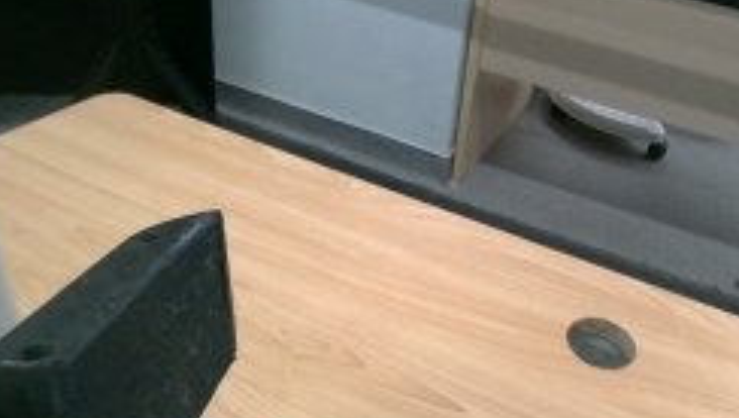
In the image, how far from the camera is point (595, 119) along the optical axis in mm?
1886

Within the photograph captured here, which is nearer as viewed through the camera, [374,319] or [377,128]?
[374,319]

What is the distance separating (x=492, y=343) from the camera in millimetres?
447

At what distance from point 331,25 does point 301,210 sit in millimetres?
1209

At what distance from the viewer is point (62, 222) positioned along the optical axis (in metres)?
0.539

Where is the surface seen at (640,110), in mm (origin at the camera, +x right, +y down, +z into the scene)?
(607, -221, 1402)

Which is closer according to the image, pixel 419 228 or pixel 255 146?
pixel 419 228

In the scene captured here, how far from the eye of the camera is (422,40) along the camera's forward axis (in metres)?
1.572

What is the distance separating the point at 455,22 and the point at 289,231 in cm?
109.4

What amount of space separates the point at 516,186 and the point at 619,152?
41.8 cm

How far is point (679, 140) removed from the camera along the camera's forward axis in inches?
78.95

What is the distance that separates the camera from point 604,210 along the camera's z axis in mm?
1664

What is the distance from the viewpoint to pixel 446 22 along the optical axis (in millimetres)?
1515

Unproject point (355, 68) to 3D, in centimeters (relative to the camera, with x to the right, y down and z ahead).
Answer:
(-2.9, -36.3, 171.0)

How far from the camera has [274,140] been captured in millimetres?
1858

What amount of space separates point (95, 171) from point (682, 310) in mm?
499

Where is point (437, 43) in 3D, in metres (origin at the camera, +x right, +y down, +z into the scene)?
(0.166, -0.394, 1.557)

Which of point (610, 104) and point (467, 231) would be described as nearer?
point (467, 231)

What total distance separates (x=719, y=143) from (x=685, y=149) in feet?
0.475

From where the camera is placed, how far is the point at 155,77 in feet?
5.370

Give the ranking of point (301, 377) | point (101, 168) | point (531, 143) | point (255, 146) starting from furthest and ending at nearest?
point (531, 143), point (255, 146), point (101, 168), point (301, 377)

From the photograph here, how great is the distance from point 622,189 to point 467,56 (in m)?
0.596

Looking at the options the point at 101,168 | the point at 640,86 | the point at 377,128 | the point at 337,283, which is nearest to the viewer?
the point at 337,283
